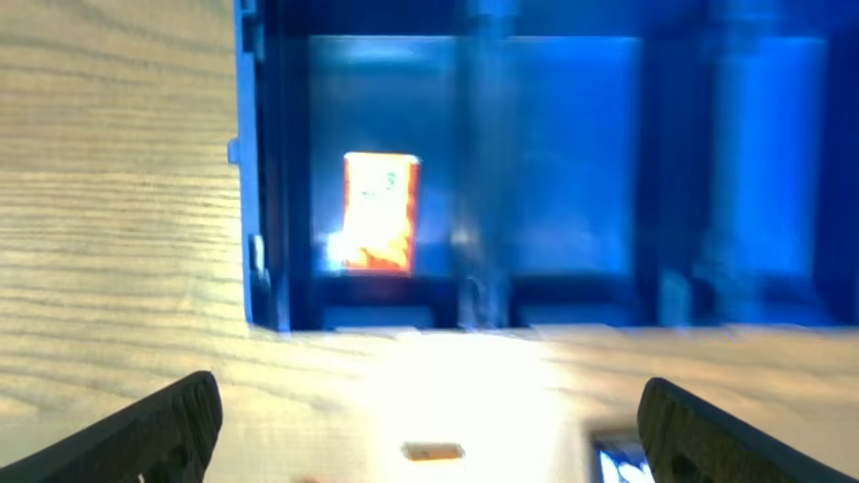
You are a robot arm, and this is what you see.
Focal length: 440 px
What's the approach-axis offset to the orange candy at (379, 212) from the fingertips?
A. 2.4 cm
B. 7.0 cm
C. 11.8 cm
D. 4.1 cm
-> C.
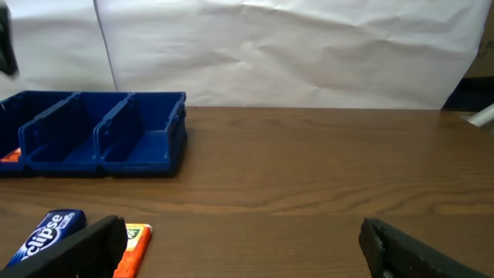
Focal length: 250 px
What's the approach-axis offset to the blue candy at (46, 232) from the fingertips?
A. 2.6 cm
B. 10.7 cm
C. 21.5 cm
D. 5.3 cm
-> B.
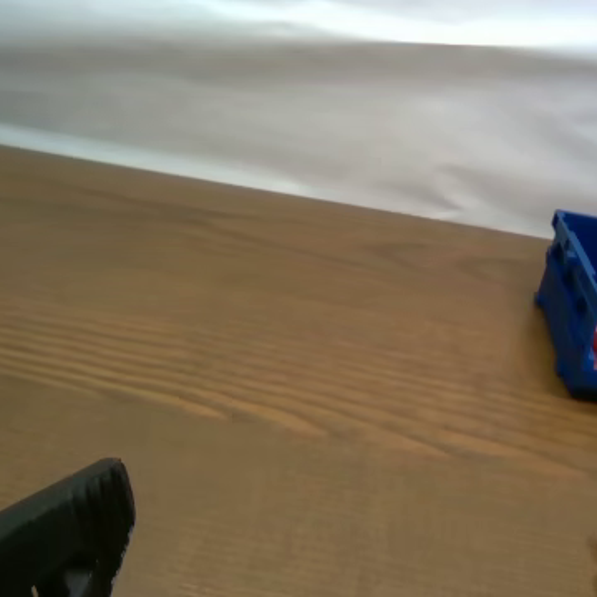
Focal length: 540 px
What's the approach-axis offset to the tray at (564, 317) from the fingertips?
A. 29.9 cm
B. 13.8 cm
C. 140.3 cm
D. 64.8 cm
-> A.
